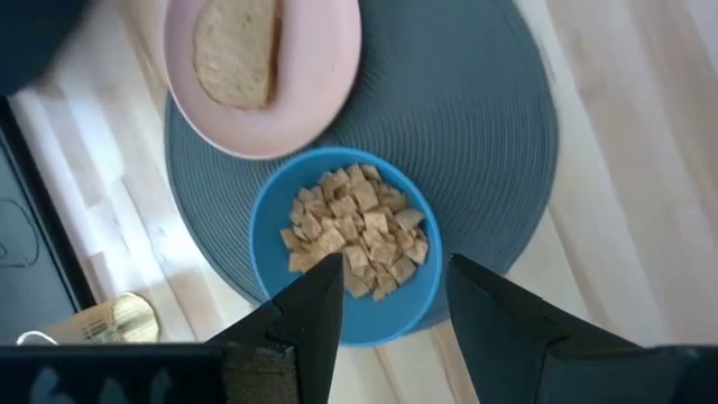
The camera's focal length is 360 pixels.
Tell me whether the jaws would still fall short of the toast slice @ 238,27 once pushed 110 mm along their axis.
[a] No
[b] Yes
[b]
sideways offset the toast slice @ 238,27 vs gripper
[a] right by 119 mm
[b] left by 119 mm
[b]
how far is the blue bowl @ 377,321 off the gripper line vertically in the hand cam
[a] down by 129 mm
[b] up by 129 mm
[a]
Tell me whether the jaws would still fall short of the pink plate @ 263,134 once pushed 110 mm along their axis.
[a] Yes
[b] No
[a]
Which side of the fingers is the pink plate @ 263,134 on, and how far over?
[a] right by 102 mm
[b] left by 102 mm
[b]
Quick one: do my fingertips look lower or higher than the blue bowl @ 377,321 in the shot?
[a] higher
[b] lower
[a]
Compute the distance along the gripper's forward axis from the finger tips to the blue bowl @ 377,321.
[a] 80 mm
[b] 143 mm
[b]
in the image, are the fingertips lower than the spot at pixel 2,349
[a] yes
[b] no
[b]
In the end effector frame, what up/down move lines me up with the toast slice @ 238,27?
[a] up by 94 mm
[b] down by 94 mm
[a]
